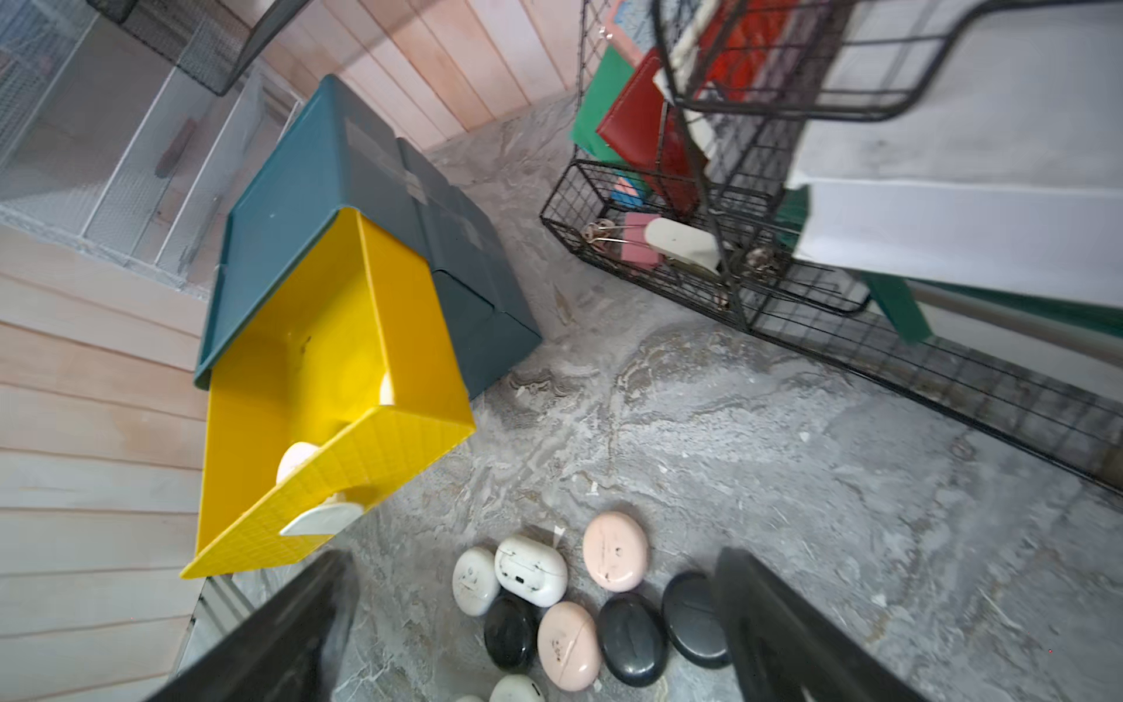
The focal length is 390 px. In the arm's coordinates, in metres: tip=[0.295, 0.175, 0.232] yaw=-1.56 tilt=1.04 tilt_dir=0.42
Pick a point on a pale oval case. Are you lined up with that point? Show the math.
Pale oval case: at (567, 647)
Spot straight below the gripper: (731, 557)
Gap right in the picture: about -0.119 m
Gap up in the picture: about -0.057 m
Picture right, in the arm's axes = (cos(yaw), sin(yaw)) = (cos(-1.56), sin(-1.56)) = (0.011, -1.000)
Picture up, in the arm's axes = (-sin(yaw), cos(yaw)) = (1.000, 0.011)
Move = gap right * picture right + gap up * picture up = -0.119 * (0.011, -1.000) + (-0.057) * (1.000, 0.011) = (-0.058, 0.118) m
Target = tip + move = (0.295, 0.175) + (-0.058, 0.118) = (0.237, 0.293) m
Length of the move = sqrt((-0.058)^2 + 0.118^2) = 0.131 m
Lined up (within 0.02 m)? 0.131 >= 0.02, so no
